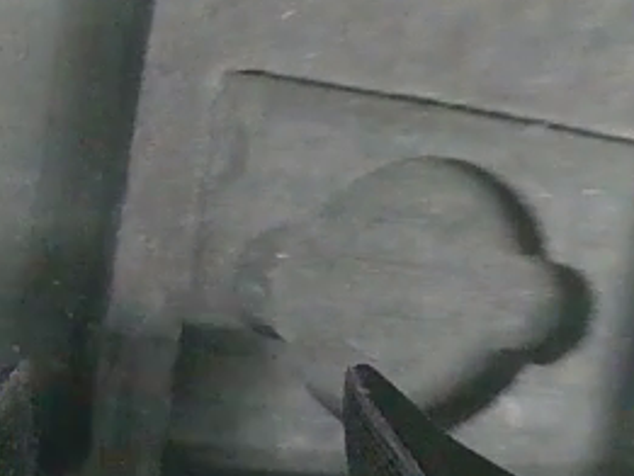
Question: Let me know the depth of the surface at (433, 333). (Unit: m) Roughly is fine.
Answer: The surface at (433, 333) sits about 0.18 m away.

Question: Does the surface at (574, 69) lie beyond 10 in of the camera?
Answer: No

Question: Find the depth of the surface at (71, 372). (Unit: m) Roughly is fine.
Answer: It's about 0.15 m away.

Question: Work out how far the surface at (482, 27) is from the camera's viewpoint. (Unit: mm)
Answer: I'd say 159 mm.

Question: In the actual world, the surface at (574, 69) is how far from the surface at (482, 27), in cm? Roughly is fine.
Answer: Straight line: 2 cm.

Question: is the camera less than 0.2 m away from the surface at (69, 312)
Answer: Yes

